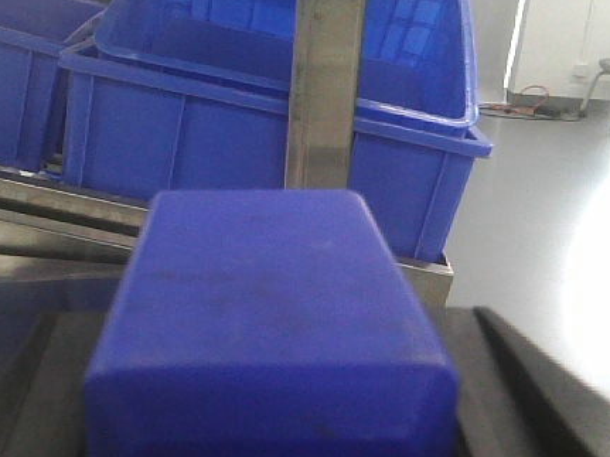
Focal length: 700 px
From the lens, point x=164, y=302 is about 8.3 cm away.
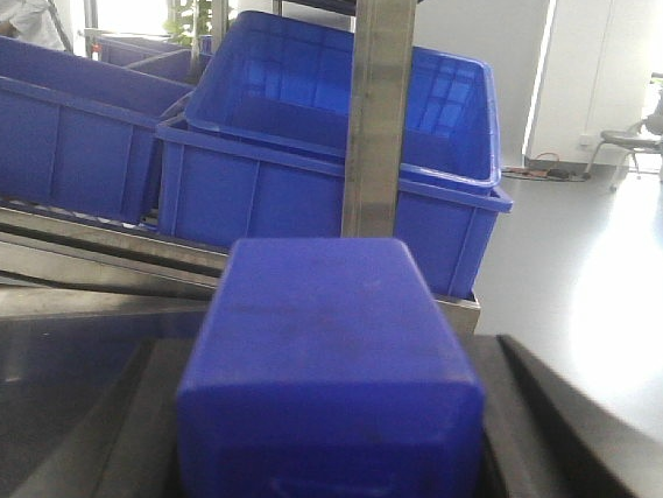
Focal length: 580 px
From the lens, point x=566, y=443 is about 7.8 cm away.
